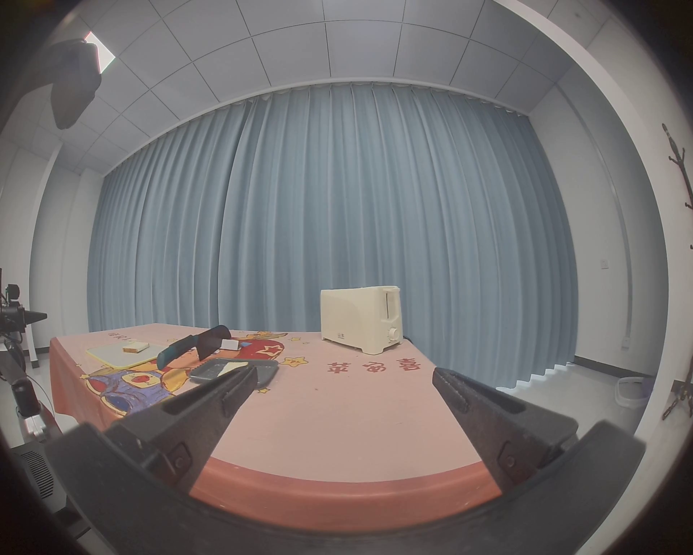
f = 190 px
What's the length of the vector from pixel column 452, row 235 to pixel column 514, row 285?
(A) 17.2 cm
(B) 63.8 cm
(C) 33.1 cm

B

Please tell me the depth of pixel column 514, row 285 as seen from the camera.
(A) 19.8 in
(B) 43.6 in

B

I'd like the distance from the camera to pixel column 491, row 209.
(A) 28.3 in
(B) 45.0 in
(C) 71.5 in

B

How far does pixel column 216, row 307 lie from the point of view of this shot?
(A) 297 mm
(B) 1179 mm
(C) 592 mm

B

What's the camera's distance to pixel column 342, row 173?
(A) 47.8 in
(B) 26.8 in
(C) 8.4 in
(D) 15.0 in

A

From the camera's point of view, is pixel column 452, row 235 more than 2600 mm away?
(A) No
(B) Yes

A

